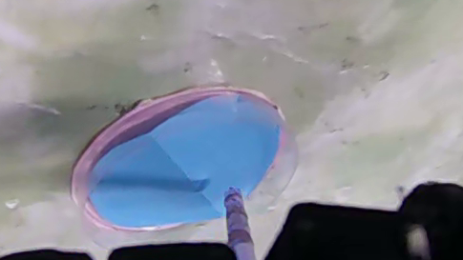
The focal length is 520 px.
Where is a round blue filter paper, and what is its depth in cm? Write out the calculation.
Position in the image: (164, 176)
Opposite edges: (102, 218), (281, 118)
Size in pixels = √((281 − 102)² + (218 − 118)²) = 205 px
Real size ≈ 8.2 cm
Depth = focal length × real size ÷ size in pixels = 520 × 8.2 ÷ 205 = 20.8 cm
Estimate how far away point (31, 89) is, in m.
0.152
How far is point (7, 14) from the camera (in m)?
0.131
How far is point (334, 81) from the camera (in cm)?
19.4
